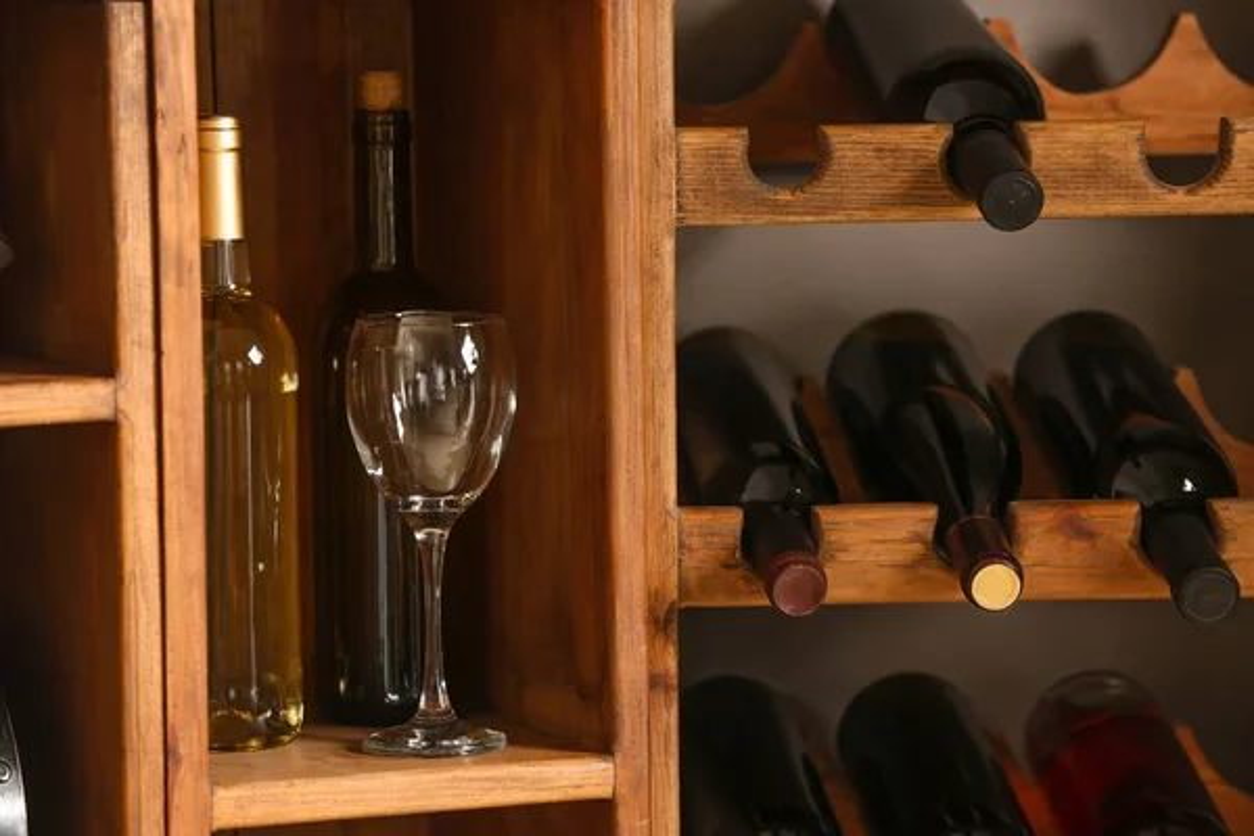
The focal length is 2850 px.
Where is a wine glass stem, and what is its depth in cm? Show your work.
Location: (433, 625)
Edge pixels: (431, 529), (433, 720)
Span in pixels = √((433 - 431)² + (720 - 529)²) = 191 px
True span ≈ 8.6 cm
Depth = focal length · true span / span in pixels = 2850 · 8.6 / 191 = 128.3 cm
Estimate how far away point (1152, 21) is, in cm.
158.2
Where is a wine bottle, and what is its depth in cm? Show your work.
Location: (339, 481)
Edge pixels: (358, 720), (377, 74)
Span in pixels = √((377 - 358)² + (720 - 74)²) = 646 px
True span ≈ 30.8 cm
Depth = focal length · true span / span in pixels = 2850 · 30.8 / 646 = 135.9 cm
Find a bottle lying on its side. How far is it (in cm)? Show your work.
Location: (1133, 446)
Edge pixels: (1054, 320), (1234, 607)
Span in pixels = √((1234 - 1054)² + (607 - 320)²) = 339 px
True span ≈ 17.0 cm
Depth = focal length · true span / span in pixels = 2850 · 17.0 / 339 = 142.9 cm
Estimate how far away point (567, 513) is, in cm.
129.5
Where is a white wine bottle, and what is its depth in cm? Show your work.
Location: (249, 475)
Edge pixels: (224, 118), (262, 745)
Span in pixels = √((262 - 224)² + (745 - 118)²) = 628 px
True span ≈ 28.8 cm
Depth = focal length · true span / span in pixels = 2850 · 28.8 / 628 = 130.7 cm
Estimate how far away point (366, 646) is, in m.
1.36
